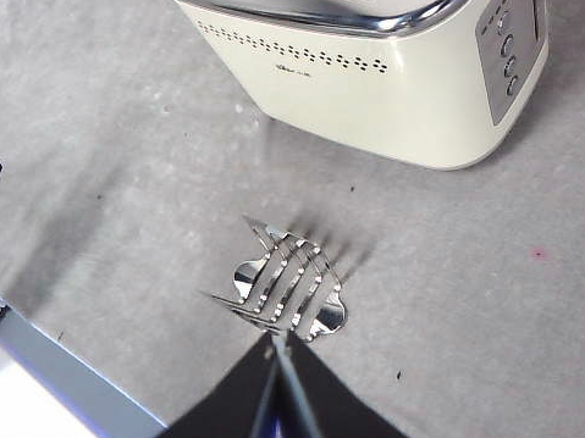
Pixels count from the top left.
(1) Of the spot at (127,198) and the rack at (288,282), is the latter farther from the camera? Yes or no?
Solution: no
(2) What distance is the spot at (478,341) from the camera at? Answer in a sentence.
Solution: Looking through the camera, the spot at (478,341) is about 38.8 centimetres away.
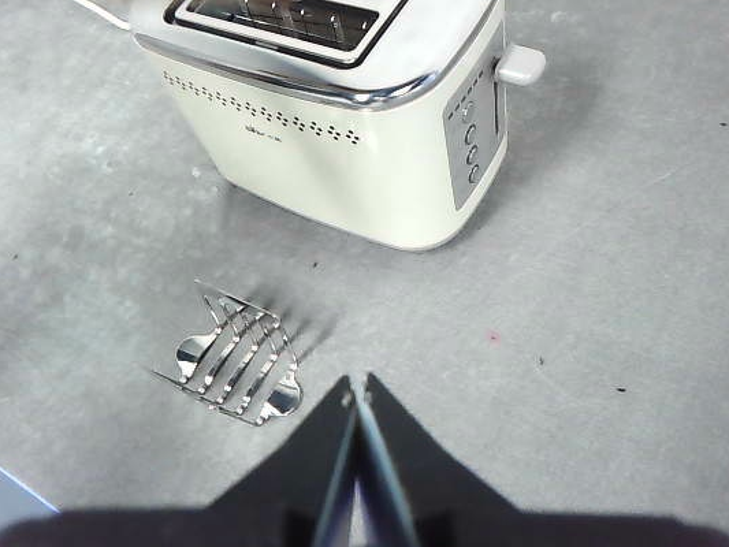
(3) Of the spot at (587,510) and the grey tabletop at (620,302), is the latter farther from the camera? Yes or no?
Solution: yes
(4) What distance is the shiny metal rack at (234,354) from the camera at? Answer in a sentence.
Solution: Looking through the camera, the shiny metal rack at (234,354) is about 48.1 centimetres away.
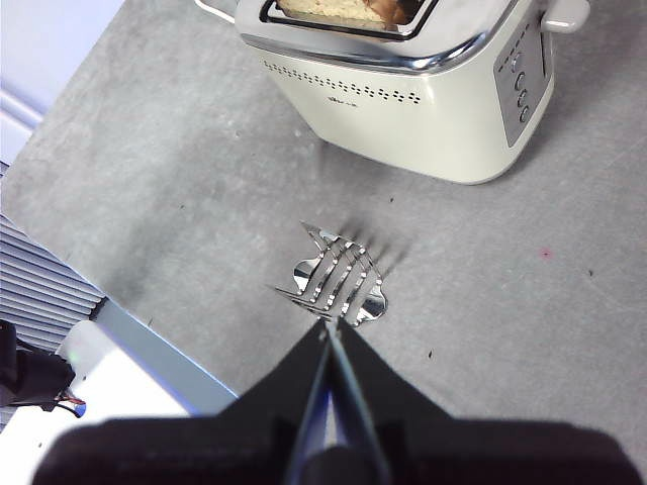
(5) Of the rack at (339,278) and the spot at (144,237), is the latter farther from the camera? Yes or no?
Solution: yes
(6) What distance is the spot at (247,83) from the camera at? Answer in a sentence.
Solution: Looking through the camera, the spot at (247,83) is about 65.2 centimetres away.
